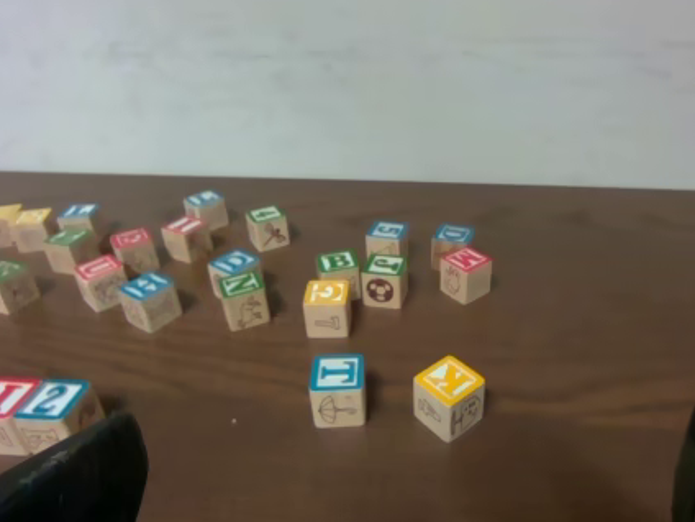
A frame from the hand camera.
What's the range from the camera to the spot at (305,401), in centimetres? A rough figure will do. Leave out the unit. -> 34
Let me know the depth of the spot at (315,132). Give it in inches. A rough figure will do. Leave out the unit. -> 24
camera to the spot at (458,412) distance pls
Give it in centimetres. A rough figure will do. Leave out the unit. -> 29
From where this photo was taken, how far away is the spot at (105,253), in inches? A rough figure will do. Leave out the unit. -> 21
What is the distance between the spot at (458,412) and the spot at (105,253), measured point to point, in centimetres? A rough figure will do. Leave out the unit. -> 38
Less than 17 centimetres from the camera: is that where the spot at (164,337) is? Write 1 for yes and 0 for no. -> 0
